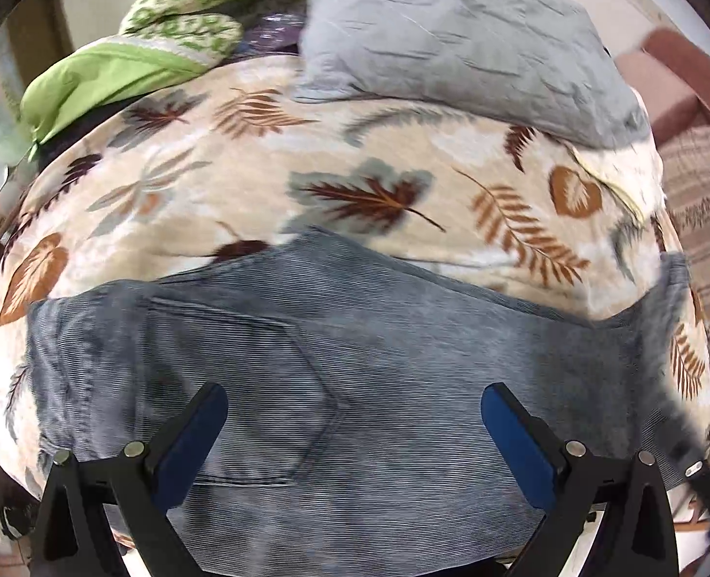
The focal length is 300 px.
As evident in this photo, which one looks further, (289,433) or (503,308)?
(503,308)

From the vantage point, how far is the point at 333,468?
0.508 ft

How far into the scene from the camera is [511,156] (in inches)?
14.21

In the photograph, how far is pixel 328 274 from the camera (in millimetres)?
215

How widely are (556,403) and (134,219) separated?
1.406 ft

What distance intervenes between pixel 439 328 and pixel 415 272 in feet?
0.161

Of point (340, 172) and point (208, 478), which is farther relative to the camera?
point (340, 172)

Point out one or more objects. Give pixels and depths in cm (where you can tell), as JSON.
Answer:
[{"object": "grey pillow", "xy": [451, 47]}, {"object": "leaf-print blanket", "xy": [256, 169], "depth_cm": 29.3}, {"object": "green patterned cloth", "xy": [178, 17]}]

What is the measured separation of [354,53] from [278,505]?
502 mm

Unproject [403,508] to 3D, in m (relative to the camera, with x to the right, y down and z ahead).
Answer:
(0.030, 0.137, 0.148)

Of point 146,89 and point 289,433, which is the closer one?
point 289,433

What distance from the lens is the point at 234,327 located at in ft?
0.565

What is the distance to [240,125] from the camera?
13.07 inches

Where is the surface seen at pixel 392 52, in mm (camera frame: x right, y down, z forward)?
(53, -331, 321)

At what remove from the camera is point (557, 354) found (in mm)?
207

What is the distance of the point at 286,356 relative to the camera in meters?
0.176

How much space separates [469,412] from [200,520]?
192 millimetres

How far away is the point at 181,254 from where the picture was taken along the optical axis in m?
0.228
